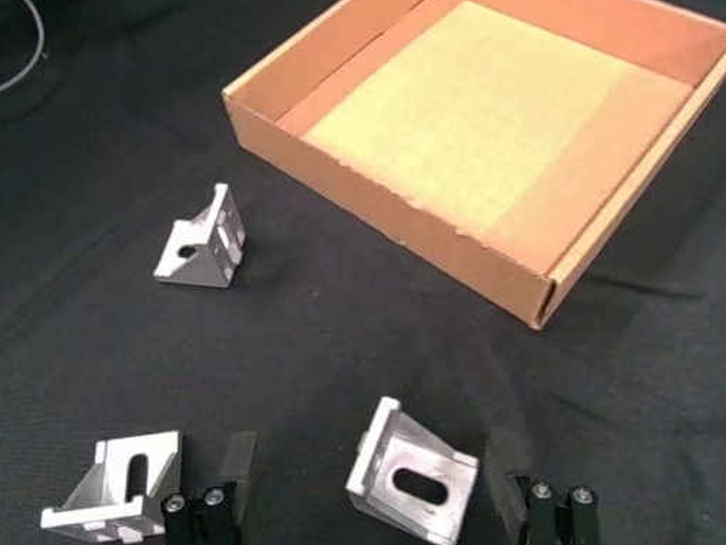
* **depth gap point (163,355) vs the angle iron located at (410,474) (inches):** 1.6
* **point (96,219)/point (204,47) closer to camera:** point (96,219)
* **real distance the box located at (375,206) to the angle iron located at (410,474) (inches):** 4.9
* **lens-to-box located at (375,206) distance (inches):** 10.9
* **range point (163,355) to point (172,186) (inches):** 4.2
* **lens-to-point (574,534) distance (inches):** 5.1
